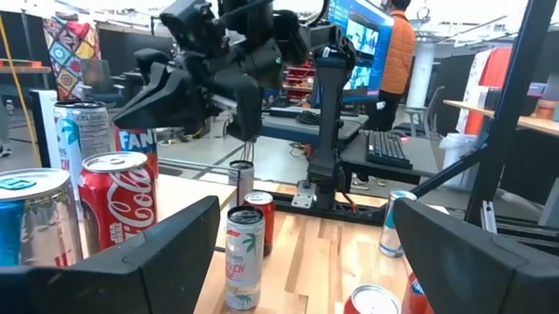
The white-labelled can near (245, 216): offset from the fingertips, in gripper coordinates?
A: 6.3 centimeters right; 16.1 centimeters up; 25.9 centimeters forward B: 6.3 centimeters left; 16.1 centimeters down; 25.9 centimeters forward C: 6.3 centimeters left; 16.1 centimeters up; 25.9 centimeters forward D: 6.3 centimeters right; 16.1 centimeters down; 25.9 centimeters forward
B

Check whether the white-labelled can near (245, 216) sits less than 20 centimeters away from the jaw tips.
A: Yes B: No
B

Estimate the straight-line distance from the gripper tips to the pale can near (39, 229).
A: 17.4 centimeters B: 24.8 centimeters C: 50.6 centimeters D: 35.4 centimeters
A

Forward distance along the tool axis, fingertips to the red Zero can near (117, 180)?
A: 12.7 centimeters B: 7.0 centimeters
A

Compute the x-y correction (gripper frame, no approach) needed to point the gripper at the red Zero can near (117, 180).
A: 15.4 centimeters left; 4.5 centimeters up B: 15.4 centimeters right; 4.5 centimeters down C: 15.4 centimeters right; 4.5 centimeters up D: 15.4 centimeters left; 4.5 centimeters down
D

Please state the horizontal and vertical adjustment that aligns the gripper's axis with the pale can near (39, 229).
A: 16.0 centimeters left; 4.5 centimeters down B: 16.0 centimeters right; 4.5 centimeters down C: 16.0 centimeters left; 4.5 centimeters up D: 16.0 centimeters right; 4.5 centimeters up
A

